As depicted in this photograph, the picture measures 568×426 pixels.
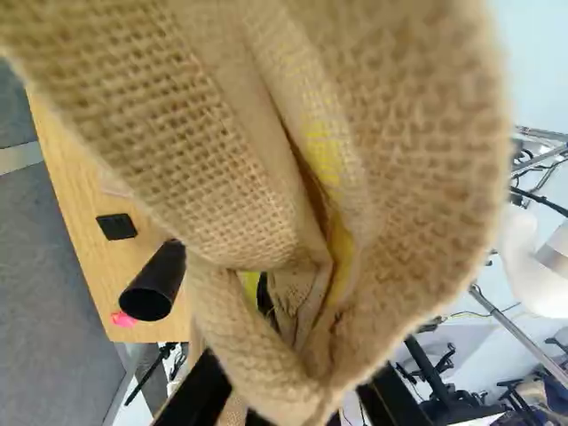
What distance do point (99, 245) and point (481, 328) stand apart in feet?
10.62

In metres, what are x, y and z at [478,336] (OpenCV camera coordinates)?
(2.077, 1.291, 2.324)

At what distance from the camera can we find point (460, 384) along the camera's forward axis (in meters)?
2.90

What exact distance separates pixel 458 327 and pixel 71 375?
9.578 feet

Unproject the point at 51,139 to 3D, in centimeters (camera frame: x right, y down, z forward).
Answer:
(-44.8, -15.1, 38.2)

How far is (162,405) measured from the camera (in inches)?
85.27

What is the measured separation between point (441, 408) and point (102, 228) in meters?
2.20

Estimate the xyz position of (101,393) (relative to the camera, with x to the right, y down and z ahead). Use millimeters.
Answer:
(-659, 596, 706)

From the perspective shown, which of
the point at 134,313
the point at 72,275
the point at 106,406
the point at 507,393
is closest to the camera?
the point at 134,313

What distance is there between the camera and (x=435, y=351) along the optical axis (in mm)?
2350

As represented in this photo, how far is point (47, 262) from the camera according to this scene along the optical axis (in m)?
0.49

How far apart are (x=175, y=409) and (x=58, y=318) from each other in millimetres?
747

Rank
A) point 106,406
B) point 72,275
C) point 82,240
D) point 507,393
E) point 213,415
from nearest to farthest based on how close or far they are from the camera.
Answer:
1. point 213,415
2. point 82,240
3. point 72,275
4. point 106,406
5. point 507,393

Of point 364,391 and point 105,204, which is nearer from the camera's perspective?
point 364,391

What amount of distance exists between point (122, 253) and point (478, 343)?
11.262 feet

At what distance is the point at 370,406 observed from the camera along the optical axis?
9.4 centimetres

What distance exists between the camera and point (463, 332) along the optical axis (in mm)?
2229

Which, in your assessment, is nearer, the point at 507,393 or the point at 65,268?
the point at 65,268

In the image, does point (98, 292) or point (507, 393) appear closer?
point (98, 292)

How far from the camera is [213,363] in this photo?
98 millimetres

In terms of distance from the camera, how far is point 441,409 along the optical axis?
144.8cm

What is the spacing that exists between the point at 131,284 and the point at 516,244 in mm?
820

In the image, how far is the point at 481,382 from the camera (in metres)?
3.00
